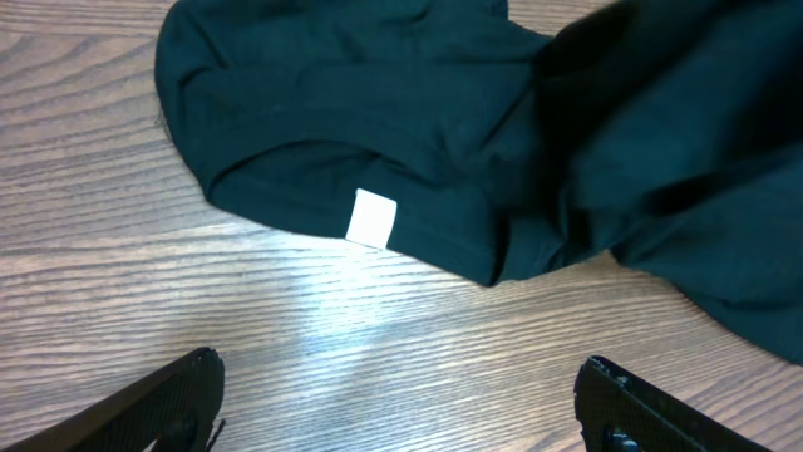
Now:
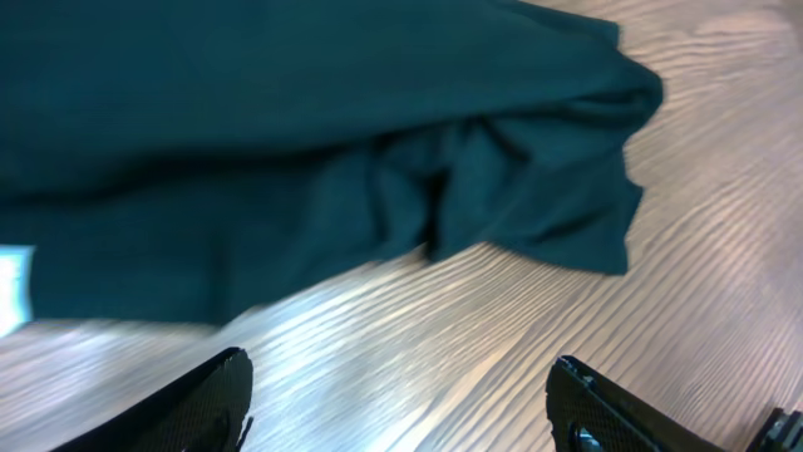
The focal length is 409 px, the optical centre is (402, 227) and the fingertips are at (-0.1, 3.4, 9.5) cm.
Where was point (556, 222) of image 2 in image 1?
[755, 299]
